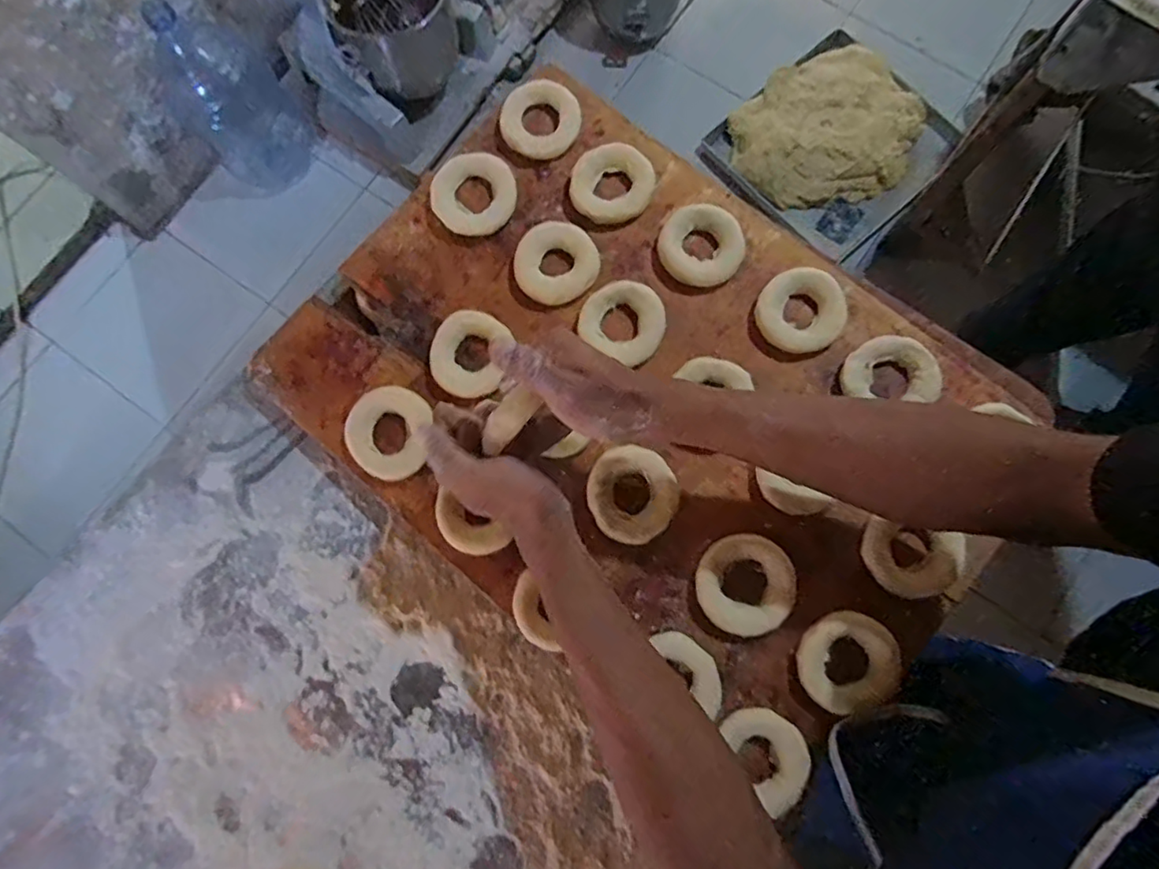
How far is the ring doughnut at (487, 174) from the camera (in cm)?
54.8
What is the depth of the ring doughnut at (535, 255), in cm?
53.2
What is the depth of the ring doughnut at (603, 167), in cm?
53.9
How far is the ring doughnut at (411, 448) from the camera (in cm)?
51.1
